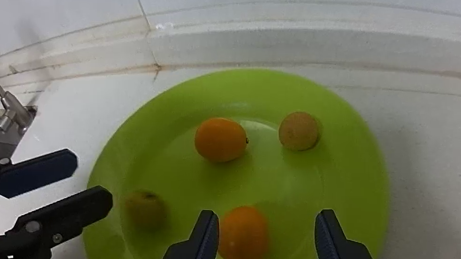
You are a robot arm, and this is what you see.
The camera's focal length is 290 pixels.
Question: Suppose a haze effect is added that grows stronger toward the top of the picture; which of the tap near (15, 113) or the yellow-green fruit near (144, 210) looks hazier?
Answer: the tap

Question: Compared with the small pale round fruit near (298, 130), which side edge of the frame is the tap near (15, 113) closer to, right or left?
Answer: left

Question: Seen from in front of a backlit sign showing this photo, does the small pale round fruit near (298, 130) appear to the right or left of the yellow-green fruit near (144, 210)?
Answer: right

Question: With left and right reversed by mistake, which of the small orange fruit near (218, 139) or the yellow-green fruit near (144, 210) would be picked as 'the one on the left'?
Answer: the small orange fruit

Question: Suppose a depth sensor read the tap near (15, 113) as exactly as far away as the small pale round fruit near (298, 130), and the reading for the small pale round fruit near (298, 130) was accurate. Was the reading for the tap near (15, 113) too high or too low?
Answer: too low

